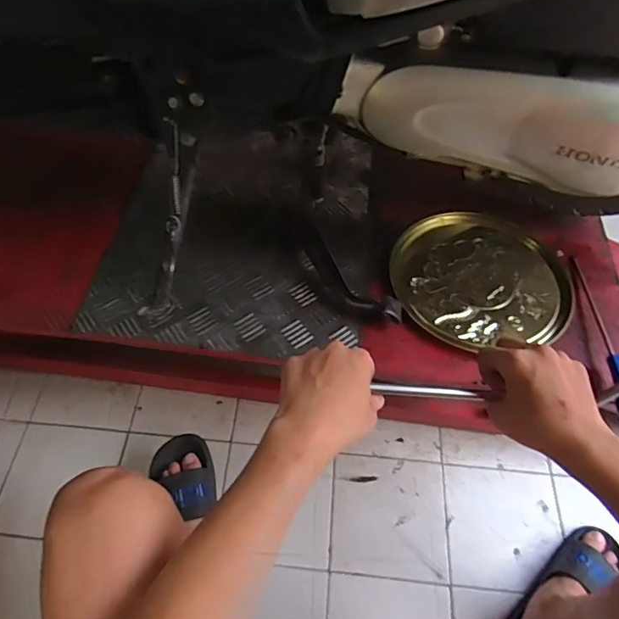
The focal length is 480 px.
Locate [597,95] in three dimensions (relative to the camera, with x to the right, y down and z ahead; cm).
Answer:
(27.5, -20.5, 47.5)

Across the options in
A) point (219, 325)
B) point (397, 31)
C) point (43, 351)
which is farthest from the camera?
point (43, 351)

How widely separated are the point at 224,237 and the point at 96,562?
0.533 metres

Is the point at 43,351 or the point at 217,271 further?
the point at 43,351

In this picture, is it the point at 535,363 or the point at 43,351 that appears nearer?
the point at 535,363

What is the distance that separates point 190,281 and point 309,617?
55.8 cm

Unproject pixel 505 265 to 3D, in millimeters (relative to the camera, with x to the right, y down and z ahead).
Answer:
(302, -67, 760)

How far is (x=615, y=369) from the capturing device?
635 mm

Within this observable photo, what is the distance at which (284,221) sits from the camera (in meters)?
0.801

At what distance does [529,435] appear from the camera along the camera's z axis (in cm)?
42.9

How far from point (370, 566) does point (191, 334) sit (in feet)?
1.629

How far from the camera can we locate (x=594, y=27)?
0.423m

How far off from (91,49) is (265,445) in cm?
44.7

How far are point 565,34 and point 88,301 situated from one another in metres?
0.644

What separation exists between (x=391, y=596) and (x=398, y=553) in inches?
2.60

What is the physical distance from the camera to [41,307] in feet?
2.217

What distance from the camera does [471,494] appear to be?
2.900 ft

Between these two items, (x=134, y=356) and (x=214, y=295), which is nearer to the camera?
(x=214, y=295)

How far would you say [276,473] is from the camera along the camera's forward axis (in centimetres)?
33.1

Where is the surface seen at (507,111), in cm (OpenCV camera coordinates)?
(19.7, -19.8, 49.3)

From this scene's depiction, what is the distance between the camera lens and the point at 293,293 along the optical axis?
2.350 ft

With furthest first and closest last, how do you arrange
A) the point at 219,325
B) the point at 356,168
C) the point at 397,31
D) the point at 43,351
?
1. the point at 43,351
2. the point at 356,168
3. the point at 219,325
4. the point at 397,31

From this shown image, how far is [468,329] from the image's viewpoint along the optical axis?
687 millimetres
